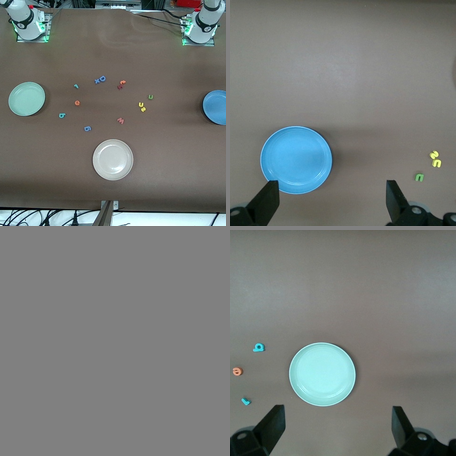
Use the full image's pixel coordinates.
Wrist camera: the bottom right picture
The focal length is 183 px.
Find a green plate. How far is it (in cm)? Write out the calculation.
Position in the image: (322, 374)
Opposite edges: (289, 374), (356, 374)
Size in pixels = 356 - 289 = 67 px
True size: about 20.1 cm
Depth = focal length * true size / size in pixels = 183 * 20.1 / 67 = 54.9 cm
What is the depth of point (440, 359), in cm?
56.0
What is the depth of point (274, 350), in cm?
56.1
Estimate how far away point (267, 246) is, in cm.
51.5
